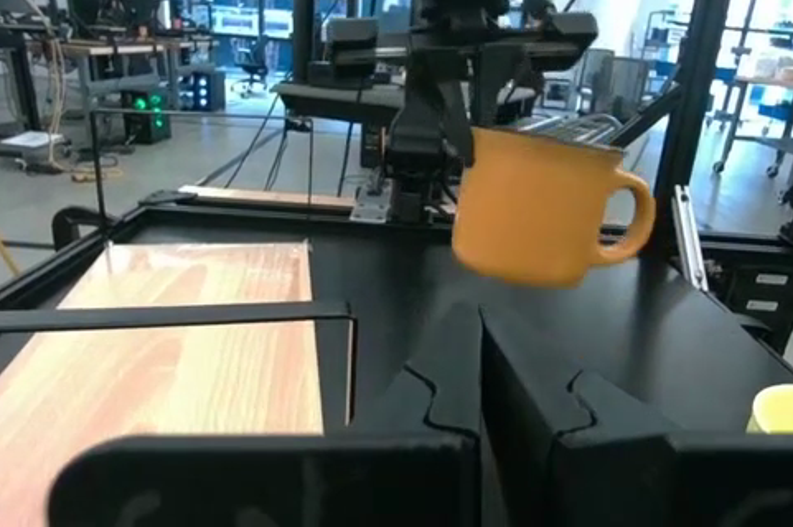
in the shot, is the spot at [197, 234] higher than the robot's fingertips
Yes.

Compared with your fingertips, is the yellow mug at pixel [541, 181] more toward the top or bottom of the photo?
The yellow mug at pixel [541, 181] is nearer the top of the photo than the fingertips.

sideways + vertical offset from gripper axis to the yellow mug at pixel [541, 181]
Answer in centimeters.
The in-plane displacement from the gripper axis to the yellow mug at pixel [541, 181] amounts to 5.5 centimeters right and 2.2 centimeters down.

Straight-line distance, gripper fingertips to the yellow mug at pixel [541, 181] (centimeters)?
Around 21.9 centimeters to the yellow mug at pixel [541, 181].

